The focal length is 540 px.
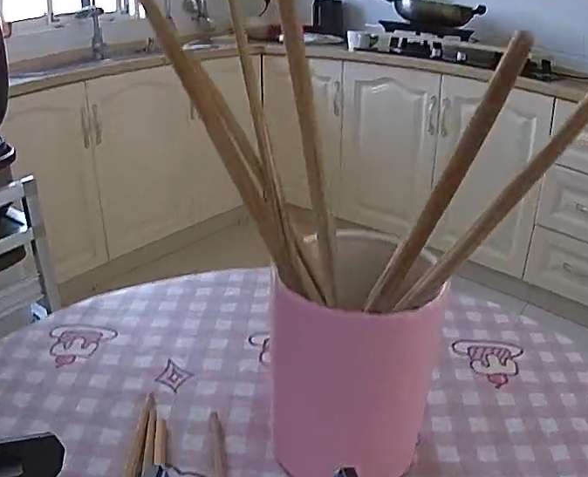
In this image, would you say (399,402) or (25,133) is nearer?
(399,402)

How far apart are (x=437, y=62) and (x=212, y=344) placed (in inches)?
65.06

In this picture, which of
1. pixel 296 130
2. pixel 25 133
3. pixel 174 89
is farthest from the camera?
pixel 296 130

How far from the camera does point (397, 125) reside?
192.2cm

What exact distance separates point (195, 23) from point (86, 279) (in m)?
1.46

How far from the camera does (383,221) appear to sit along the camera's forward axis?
2.11 metres

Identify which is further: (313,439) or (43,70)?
(43,70)

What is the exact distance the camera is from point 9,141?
1.40 metres

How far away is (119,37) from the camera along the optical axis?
2.21 metres

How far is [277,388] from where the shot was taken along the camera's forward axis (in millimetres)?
245

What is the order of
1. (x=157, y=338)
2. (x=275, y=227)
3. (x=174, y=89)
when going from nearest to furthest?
(x=275, y=227) → (x=157, y=338) → (x=174, y=89)

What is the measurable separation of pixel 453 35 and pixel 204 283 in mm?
1875

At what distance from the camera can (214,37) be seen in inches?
99.54

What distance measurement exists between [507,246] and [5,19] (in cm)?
211.1

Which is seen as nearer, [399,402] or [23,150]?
[399,402]

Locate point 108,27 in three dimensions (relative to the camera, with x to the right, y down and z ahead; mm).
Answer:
(-777, -961, 2148)

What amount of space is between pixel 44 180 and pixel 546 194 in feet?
5.22

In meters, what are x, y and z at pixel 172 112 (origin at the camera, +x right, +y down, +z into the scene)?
(-0.426, -0.468, 1.882)

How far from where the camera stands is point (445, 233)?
76.80 inches

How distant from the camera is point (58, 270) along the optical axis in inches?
65.20

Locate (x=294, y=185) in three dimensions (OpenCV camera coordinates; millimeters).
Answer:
(3, -230, 2318)

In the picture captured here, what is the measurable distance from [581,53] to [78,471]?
2.22 metres

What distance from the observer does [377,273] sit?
264 millimetres
